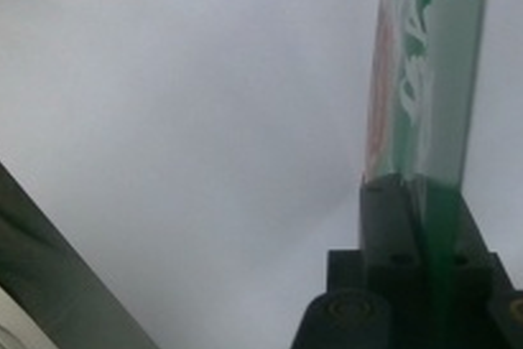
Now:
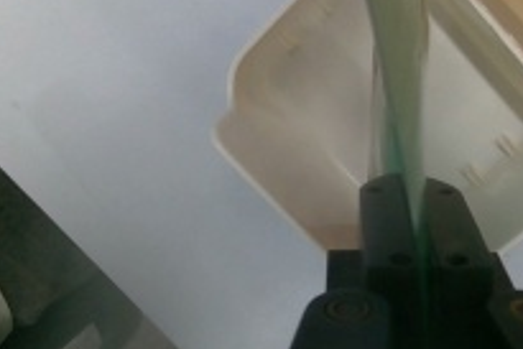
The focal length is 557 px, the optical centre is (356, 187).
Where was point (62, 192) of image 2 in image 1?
out of view
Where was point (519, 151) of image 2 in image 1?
out of view
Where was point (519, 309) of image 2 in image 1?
on the gripper
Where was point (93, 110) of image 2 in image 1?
out of view
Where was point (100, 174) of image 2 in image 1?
out of view
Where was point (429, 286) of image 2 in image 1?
on the gripper
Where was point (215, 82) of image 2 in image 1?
out of view
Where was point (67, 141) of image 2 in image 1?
out of view
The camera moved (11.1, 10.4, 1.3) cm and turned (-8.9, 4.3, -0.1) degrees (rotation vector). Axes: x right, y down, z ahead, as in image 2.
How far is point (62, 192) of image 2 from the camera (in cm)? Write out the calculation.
Match in image 1: out of view, so can't triangulate
Depth by eye ~ 34.0 cm
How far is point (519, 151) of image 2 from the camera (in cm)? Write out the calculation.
Match in image 1: out of view, so can't triangulate
Depth by eye ~ 31.0 cm
